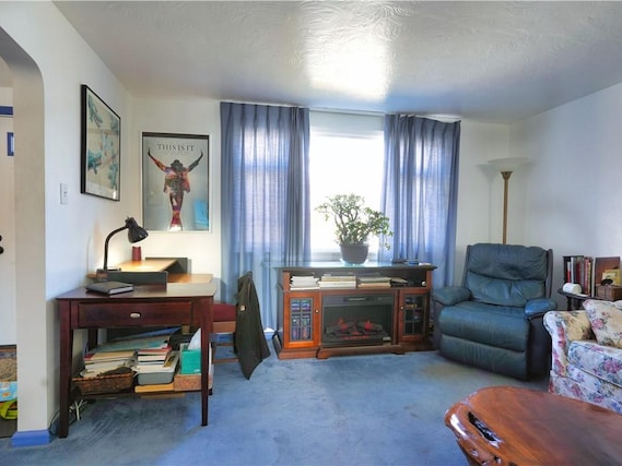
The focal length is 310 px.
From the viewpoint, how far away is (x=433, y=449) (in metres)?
1.65

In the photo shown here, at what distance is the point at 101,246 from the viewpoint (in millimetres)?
2187

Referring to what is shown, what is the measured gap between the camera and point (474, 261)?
3.22m

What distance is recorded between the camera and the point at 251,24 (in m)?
1.84

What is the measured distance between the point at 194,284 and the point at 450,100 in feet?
9.33

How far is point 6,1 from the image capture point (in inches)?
49.8

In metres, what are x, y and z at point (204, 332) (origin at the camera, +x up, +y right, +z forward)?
(-0.56, -0.60, 1.71)

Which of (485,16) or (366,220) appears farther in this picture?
(366,220)

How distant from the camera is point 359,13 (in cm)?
175

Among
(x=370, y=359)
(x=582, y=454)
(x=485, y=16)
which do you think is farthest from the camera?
(x=370, y=359)

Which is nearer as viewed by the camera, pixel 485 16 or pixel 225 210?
pixel 485 16

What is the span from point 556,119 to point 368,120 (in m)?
1.85

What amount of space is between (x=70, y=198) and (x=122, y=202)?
3.20ft

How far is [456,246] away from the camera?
12.2 feet

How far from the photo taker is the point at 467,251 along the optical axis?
3309 mm

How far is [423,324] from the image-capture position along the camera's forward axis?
10.1ft

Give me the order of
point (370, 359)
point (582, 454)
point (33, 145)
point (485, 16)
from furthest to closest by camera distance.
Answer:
1. point (370, 359)
2. point (485, 16)
3. point (33, 145)
4. point (582, 454)

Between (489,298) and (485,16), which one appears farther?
(489,298)

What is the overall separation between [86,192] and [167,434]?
153 cm

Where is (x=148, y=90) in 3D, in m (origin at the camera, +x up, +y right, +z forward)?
(1.30, -1.48, 2.75)

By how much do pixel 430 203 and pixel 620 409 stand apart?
2194 mm

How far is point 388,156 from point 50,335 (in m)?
3.16

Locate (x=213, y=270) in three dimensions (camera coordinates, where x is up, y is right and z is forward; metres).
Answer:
(-0.38, -1.00, 3.13)
